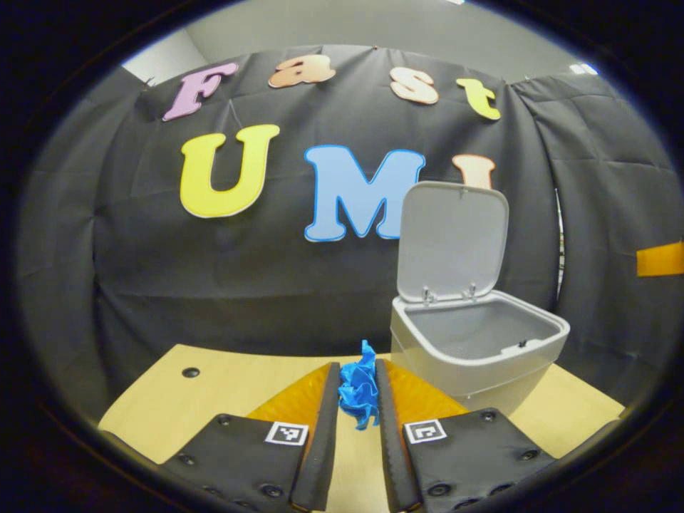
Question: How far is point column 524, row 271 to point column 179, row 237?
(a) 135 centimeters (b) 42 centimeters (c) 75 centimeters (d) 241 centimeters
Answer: a

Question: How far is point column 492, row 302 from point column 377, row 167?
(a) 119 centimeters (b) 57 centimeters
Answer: b

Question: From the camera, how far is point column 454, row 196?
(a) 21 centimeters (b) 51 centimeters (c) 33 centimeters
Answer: c

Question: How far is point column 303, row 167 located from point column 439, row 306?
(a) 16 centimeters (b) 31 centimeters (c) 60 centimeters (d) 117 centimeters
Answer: c

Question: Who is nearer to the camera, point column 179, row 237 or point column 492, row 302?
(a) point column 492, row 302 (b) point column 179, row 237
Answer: a

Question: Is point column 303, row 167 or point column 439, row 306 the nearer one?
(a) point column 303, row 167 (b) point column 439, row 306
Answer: b

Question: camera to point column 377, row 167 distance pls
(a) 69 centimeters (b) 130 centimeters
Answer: a

